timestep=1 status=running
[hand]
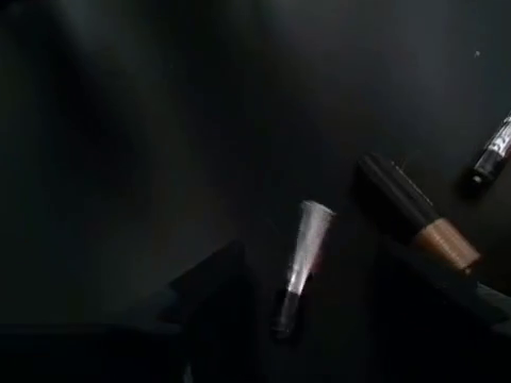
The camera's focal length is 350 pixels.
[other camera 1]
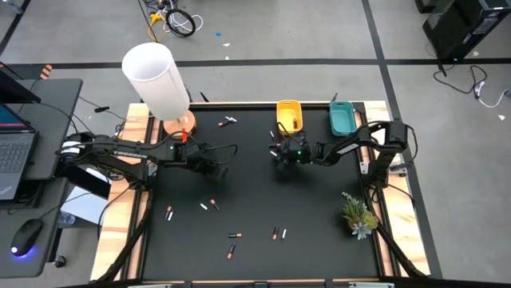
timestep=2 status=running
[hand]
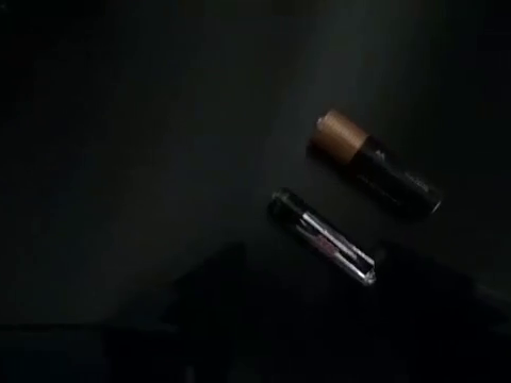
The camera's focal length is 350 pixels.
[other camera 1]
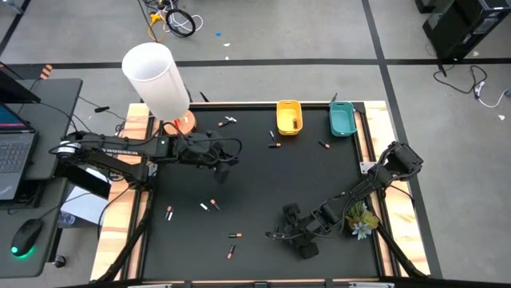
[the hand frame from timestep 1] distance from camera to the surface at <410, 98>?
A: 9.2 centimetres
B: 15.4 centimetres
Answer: B
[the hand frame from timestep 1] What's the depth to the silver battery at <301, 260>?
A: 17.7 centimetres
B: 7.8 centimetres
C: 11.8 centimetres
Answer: C
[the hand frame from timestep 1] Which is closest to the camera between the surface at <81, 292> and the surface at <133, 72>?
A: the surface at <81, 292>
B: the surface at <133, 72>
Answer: A
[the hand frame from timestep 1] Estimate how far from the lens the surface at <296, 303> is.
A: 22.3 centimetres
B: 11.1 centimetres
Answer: B
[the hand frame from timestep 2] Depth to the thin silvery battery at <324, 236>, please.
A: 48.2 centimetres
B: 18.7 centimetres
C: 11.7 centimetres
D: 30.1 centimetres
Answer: C
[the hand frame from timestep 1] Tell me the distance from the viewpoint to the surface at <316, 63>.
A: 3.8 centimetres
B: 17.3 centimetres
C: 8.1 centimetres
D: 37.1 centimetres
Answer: B
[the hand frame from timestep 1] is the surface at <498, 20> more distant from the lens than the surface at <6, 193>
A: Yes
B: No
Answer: A
